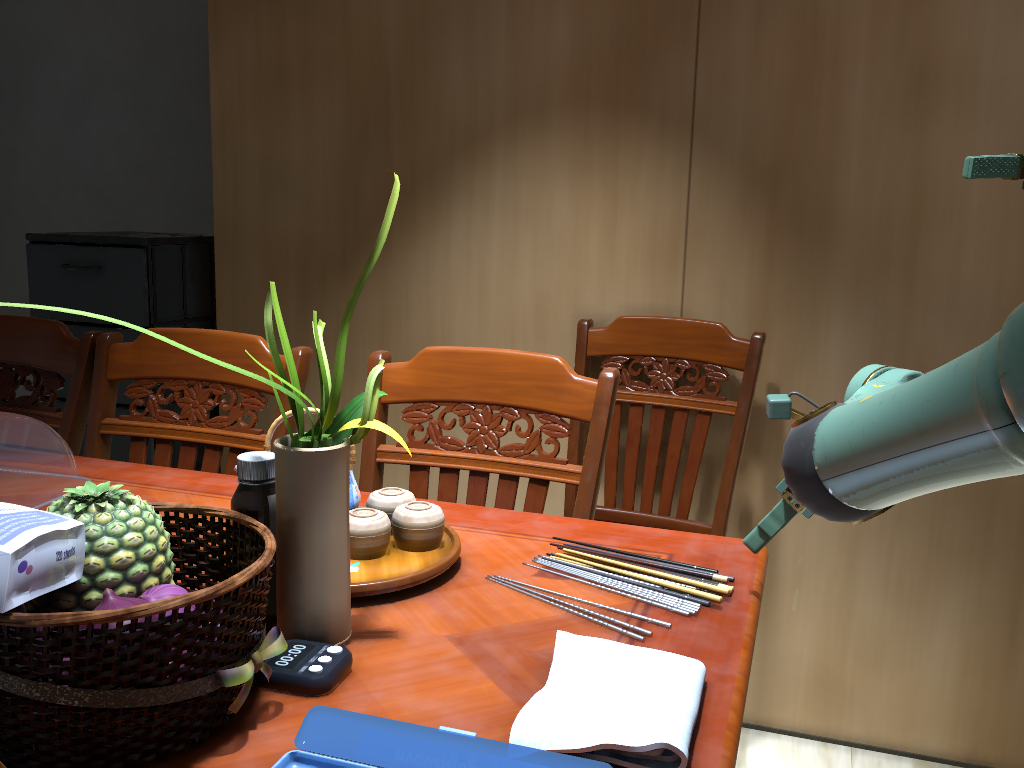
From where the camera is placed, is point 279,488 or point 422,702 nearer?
point 422,702

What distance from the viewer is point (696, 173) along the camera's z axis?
2077 mm

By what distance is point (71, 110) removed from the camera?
3.13 m

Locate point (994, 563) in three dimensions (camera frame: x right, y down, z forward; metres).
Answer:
(1.024, 0.381, 2.018)

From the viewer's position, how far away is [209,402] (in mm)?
1653

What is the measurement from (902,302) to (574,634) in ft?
4.58

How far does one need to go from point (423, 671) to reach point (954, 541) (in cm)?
154.9

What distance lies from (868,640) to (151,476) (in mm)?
1562

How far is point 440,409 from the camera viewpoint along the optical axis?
2355 millimetres

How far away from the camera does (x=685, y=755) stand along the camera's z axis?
0.71 metres

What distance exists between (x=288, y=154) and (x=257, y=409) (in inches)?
38.63

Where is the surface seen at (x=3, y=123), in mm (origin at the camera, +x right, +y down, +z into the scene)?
(-1720, -881, 3218)

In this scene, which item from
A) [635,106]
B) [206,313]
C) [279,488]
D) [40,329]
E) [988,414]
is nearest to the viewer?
[988,414]

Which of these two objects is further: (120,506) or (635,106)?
(635,106)

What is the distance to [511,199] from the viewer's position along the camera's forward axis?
2.21 m

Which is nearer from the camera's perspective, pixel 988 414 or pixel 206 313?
pixel 988 414

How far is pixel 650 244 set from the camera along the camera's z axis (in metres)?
2.13

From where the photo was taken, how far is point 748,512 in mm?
2161

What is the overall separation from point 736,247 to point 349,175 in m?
0.95

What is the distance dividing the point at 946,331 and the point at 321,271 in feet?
4.77

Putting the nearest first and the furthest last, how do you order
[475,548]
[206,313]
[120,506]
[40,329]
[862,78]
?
[120,506] → [475,548] → [40,329] → [862,78] → [206,313]

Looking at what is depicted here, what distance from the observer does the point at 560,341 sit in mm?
2232

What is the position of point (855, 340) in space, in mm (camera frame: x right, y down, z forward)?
(733, -93, 2032)
